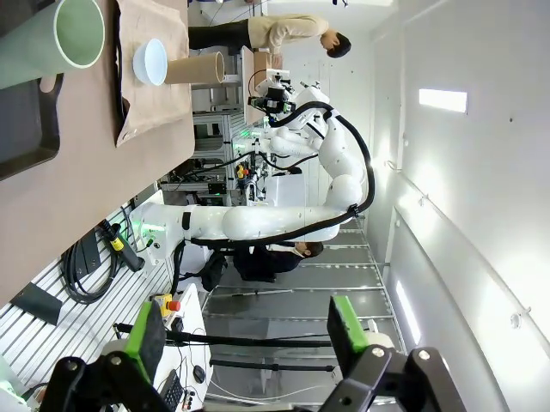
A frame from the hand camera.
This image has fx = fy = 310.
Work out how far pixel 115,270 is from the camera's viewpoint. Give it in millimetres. It's roughly 811 mm from the lens.
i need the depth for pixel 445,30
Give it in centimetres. Roughly 229.8 cm from the viewpoint.
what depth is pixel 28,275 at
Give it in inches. Pixel 28,275 sits about 14.0 in away.
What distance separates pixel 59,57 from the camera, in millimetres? That's 227 mm.
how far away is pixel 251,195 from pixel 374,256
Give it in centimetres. Around 272.4 cm, point to point.
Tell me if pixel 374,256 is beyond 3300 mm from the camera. yep
